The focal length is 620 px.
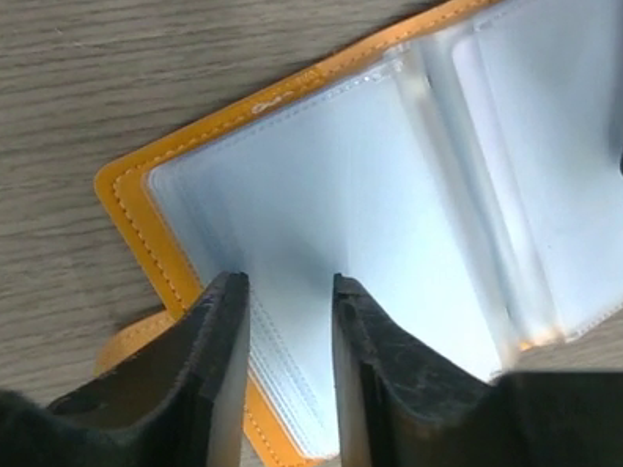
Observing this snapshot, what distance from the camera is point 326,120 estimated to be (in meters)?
0.142

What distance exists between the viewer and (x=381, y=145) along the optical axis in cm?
14.7

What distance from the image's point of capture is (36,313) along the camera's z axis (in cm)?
14.8

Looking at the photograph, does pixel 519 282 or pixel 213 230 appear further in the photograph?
pixel 519 282

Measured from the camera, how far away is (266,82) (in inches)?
5.57

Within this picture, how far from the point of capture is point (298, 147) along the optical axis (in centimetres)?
14.2

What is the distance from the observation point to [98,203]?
142mm

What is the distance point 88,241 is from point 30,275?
1.6 centimetres

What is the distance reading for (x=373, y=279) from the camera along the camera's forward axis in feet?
0.521

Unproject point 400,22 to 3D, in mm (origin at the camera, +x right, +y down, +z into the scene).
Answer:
(20, -48, 140)

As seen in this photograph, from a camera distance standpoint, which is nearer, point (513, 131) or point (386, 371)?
point (386, 371)

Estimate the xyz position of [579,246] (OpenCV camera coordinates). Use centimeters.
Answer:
(7.3, 0.3, 16.9)

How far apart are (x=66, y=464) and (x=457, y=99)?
127 mm

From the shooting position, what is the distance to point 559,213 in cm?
16.4

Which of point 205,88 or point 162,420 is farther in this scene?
point 205,88

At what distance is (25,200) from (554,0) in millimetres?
131

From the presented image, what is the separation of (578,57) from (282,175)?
78 mm

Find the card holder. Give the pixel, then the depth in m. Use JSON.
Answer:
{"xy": [427, 183], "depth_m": 0.153}
